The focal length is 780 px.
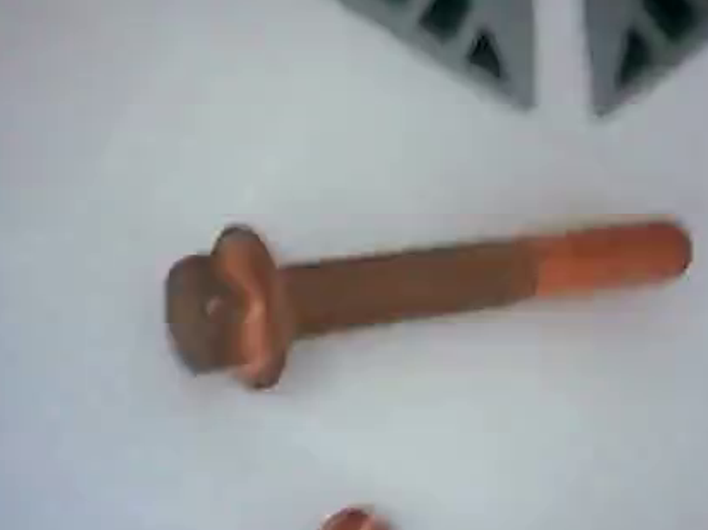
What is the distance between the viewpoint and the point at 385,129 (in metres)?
0.201

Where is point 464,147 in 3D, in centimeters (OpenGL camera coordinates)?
(2.8, 3.0, -19.8)

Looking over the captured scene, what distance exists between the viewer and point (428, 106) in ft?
0.648

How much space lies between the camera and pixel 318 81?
20.1cm

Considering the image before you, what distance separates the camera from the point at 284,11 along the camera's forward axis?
0.197 metres

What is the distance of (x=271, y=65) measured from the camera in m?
0.202

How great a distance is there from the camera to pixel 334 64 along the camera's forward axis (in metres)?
0.199

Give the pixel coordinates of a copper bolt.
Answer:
(423,288)

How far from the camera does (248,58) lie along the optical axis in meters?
0.203

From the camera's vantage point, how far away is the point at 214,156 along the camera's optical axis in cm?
21.1
